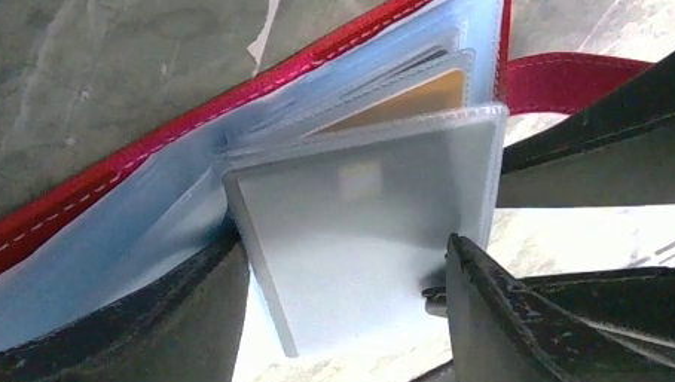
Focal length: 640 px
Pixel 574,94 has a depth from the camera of 19 cm.
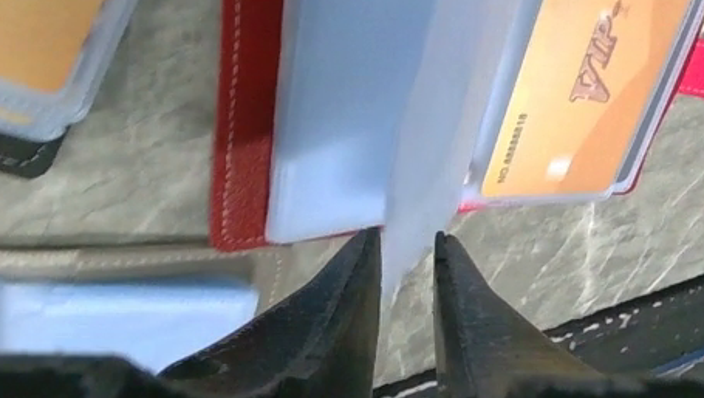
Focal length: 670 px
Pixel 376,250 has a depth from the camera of 14 cm.
